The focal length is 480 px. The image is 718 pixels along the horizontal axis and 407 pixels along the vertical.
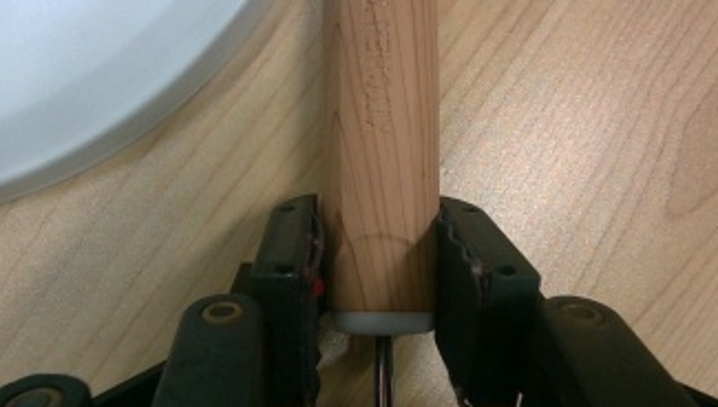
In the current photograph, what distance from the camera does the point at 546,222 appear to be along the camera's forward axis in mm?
119

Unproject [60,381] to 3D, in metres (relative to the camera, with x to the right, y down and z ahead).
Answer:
(-0.038, 0.023, 0.057)

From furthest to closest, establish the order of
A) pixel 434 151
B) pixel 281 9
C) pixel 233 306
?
pixel 281 9 → pixel 434 151 → pixel 233 306

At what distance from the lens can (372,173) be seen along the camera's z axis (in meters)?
0.088

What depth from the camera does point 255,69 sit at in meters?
0.111

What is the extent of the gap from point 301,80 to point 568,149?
0.219 feet

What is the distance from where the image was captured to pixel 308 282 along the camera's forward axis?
2.98 inches

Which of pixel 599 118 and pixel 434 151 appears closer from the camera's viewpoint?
pixel 434 151

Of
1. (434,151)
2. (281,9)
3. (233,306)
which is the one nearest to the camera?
(233,306)

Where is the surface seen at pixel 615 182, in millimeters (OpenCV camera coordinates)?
(63, -5, 122)

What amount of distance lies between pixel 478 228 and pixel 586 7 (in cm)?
7.4

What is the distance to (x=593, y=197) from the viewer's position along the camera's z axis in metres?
0.121

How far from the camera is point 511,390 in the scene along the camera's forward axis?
7.8 centimetres

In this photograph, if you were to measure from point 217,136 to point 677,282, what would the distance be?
0.386 feet

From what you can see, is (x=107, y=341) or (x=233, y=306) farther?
(x=107, y=341)

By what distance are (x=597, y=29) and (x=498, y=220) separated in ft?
0.177

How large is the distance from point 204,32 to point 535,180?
0.083 m

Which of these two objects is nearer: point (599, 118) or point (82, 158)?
point (82, 158)

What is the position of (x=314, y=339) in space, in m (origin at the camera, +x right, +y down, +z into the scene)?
(-0.008, 0.023, 0.080)

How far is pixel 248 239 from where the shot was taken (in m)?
0.109

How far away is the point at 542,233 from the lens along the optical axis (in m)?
0.118

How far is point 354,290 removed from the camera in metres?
0.087

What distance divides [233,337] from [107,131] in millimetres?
57
